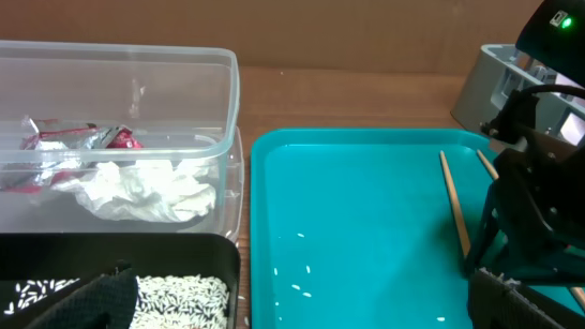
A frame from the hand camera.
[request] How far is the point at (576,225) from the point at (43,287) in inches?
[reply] About 13.6 inches
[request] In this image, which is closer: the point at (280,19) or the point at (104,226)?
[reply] The point at (104,226)
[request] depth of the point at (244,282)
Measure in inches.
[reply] About 10.5 inches
